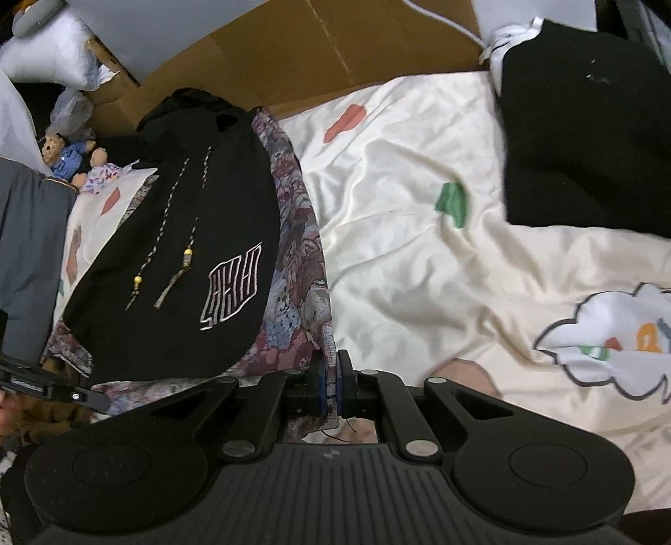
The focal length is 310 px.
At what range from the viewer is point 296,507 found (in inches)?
1.62

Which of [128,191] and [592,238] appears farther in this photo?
[128,191]

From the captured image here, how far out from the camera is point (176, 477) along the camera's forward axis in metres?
0.044

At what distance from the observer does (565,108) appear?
0.651ft

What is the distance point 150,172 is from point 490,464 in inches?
30.65

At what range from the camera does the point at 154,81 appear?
1.813ft

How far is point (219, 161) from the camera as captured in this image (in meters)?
0.450

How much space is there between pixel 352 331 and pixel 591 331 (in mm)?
198

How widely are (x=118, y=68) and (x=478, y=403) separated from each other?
0.970 metres

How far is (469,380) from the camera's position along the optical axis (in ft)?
0.680

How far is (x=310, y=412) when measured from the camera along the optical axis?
0.297 ft

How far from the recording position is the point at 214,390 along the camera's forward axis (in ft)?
0.272

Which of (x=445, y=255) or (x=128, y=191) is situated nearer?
(x=445, y=255)

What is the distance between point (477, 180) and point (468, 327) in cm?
15.2

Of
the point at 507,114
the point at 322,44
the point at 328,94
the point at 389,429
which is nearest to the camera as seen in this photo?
the point at 389,429

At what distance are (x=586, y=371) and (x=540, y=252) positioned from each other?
103mm

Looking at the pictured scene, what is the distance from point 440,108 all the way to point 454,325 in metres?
0.277

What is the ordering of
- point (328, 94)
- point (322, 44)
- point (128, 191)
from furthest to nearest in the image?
point (128, 191) > point (328, 94) > point (322, 44)

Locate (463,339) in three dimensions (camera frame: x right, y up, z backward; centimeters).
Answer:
(10.0, -4.2, -22.2)

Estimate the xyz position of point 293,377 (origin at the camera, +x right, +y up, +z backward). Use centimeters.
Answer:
(-1.3, -3.0, -9.8)

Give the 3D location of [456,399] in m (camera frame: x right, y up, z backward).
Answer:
(0.033, -0.031, -0.076)

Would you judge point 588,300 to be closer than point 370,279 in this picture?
Yes

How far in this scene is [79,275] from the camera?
23.90 inches
